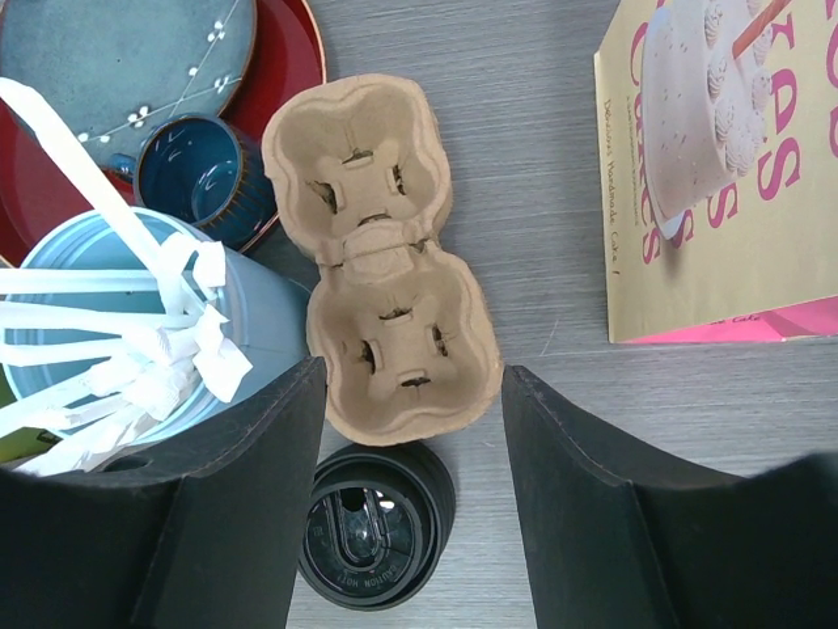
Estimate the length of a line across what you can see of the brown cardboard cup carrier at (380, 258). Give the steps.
Actual size ≈ 21.2 cm
Opposite edges: (335, 81), (427, 438)
Apparent size = √((427 - 335)² + (438 - 81)²) = 369 px
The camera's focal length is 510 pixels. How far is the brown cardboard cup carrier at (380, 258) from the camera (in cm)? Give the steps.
Depth = focal length · actual size / apparent size = 510 · 21.2 / 369 = 29.3 cm
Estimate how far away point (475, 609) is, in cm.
32.6
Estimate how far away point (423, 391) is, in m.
0.308
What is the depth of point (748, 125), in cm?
19.3
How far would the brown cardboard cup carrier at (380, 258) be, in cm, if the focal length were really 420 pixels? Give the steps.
Depth = focal length · actual size / apparent size = 420 · 21.2 / 369 = 24.1 cm
